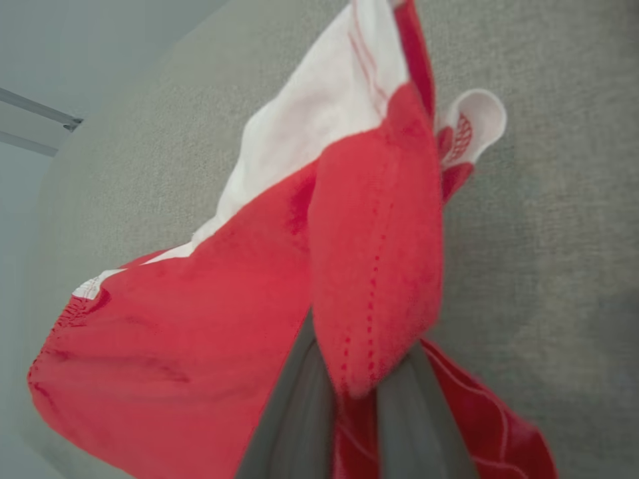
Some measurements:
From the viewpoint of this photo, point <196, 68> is 0.217 meters away.
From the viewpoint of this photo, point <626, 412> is 0.080 meters away.
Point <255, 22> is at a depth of 0.191 meters.
